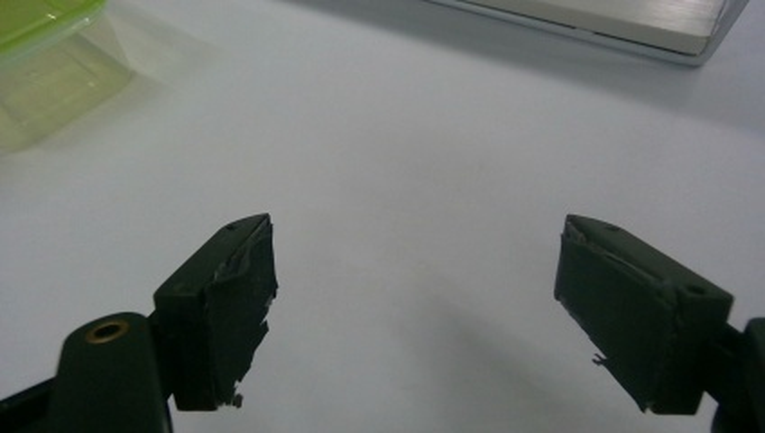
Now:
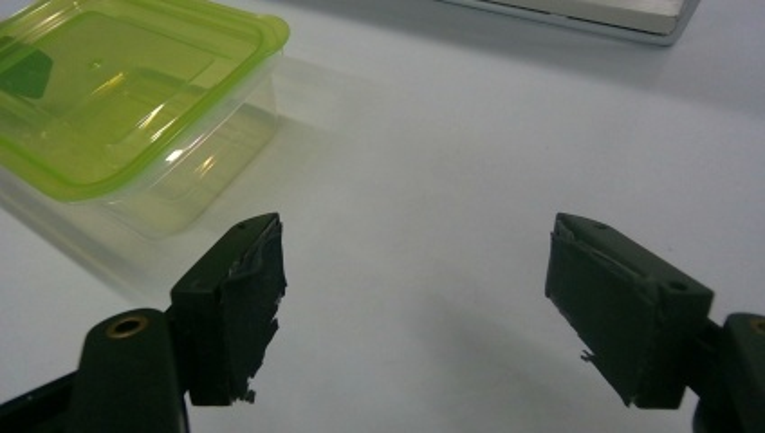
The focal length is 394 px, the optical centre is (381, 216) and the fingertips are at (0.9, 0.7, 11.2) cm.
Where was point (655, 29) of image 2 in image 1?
[684, 49]
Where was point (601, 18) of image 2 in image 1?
[625, 35]
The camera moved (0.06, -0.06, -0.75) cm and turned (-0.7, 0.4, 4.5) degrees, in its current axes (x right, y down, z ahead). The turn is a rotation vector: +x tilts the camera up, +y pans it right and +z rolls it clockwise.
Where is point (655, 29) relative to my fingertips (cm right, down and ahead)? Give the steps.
Match in image 1: (684, 49)
Lens distortion: small
Corrected for the turn = (684, 49) rotated by (0.7, -0.4, -4.5) degrees = (667, 21)
Shift in x = 667 - 655 = 12 px
Pixels from centre = 667 - 381 = 286 px
Depth = (focal length * move right - pixels from centre * move ahead) / shift = (394 * 0.06 - 286 * (-0.75)) / 12 = (23.64 - (-214.5)) / 12 = 238.14 / 12 = 19.8 cm
Right of the camera: about 13.9 cm
Down from the camera: about -9.5 cm
From the fingertips = (right, down, depth) - fingertips = (13.9, -9.5, 19.8) - (0.9, 0.7, 11.2) = (13.0, -10.2, 8.6) cm
If I closed now, would that point be between the fingertips? no
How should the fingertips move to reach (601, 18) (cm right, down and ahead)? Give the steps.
Match in image 1: (625, 35)
Lens distortion: small
Corrected for the turn = (625, 35) rotated by (0.7, -0.4, -4.5) degrees = (608, 11)
Shift in x = 608 - 601 = 7 px, too small to triangulate
Depth by eye: about 20.8 cm
Right of the camera: about 11.8 cm
Down from the camera: about -10.5 cm
From the fingertips = (right, down, depth) - fingertips = (11.8, -10.5, 20.8) - (0.9, 0.7, 11.2) = (10.9, -11.2, 9.6) cm
If I closed now, would that point be between the fingertips? no
